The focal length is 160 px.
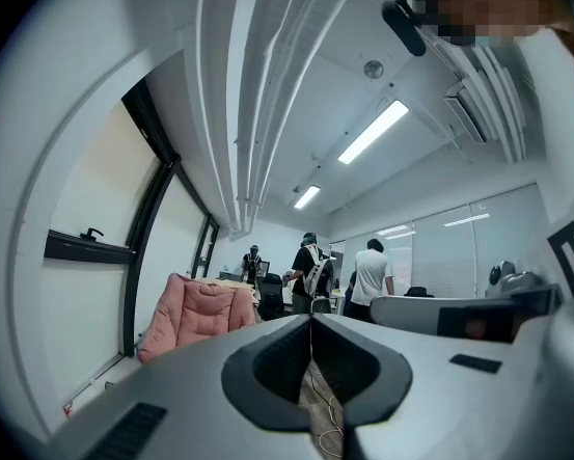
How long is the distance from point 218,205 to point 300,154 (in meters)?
1.809

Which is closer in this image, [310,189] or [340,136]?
[340,136]

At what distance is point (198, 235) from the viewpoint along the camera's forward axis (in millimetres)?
2577

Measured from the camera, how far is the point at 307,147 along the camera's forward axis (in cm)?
271.1

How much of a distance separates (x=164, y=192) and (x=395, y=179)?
3.821 m

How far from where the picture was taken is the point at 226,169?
166.6 cm

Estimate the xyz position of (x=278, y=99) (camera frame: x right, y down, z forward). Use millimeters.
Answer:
(-71, -800, 803)

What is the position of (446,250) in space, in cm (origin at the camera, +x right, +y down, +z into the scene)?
(238.9, 31.1, 164.7)

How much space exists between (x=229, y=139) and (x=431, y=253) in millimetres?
3132

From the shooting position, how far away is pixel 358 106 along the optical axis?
171.3 centimetres

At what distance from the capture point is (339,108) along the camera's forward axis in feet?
5.998

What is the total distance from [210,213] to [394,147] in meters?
3.543

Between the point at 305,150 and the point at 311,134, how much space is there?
0.394 metres

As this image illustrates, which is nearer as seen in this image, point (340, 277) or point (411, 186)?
point (411, 186)

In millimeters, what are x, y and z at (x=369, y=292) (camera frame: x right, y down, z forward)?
(929, 723, 1573)

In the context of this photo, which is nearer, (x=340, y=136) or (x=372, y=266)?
(x=372, y=266)

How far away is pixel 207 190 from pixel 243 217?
154.0cm

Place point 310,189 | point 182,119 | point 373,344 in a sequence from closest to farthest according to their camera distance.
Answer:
point 373,344, point 182,119, point 310,189

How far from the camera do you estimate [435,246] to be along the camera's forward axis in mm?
1851

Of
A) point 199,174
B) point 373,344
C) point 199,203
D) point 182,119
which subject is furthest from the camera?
point 199,203

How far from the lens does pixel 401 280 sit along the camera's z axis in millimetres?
2333

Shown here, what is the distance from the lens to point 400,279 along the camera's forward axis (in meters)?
2.358

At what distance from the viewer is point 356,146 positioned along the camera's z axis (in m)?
1.834
